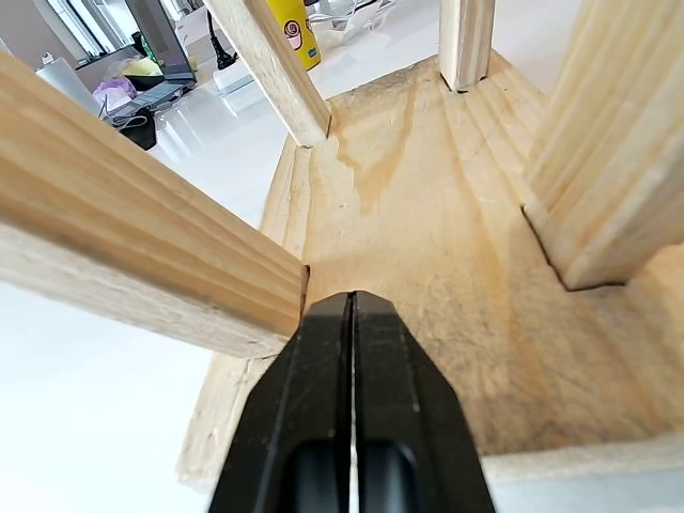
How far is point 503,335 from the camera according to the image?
0.09 metres

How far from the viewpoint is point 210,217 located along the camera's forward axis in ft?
0.32

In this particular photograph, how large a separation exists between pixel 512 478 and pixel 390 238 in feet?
0.29

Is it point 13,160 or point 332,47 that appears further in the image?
point 332,47

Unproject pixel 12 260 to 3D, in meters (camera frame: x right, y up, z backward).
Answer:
(-0.079, 0.005, -0.075)

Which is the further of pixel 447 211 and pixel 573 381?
pixel 447 211

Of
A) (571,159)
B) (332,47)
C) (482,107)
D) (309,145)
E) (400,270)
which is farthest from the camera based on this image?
(332,47)

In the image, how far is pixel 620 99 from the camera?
0.08 m

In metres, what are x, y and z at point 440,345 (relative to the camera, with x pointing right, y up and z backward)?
(0.028, -0.020, -0.098)

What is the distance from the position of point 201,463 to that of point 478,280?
0.11m

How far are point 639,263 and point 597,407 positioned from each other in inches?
1.59

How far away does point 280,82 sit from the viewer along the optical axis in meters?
0.21

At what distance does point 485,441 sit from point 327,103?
9.54 inches

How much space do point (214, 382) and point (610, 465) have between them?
4.78 inches

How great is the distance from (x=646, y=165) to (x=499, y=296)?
4.7 cm

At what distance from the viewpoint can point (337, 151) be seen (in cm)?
20.0

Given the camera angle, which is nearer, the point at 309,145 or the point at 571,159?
the point at 571,159

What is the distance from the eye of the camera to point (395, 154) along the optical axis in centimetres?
17.7

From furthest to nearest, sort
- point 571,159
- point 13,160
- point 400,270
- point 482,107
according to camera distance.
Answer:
1. point 482,107
2. point 400,270
3. point 571,159
4. point 13,160

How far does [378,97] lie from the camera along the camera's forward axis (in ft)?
0.74

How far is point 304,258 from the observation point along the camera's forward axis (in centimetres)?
14.7

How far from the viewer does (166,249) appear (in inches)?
3.34

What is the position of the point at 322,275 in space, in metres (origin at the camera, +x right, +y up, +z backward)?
(-0.011, 0.002, -0.135)
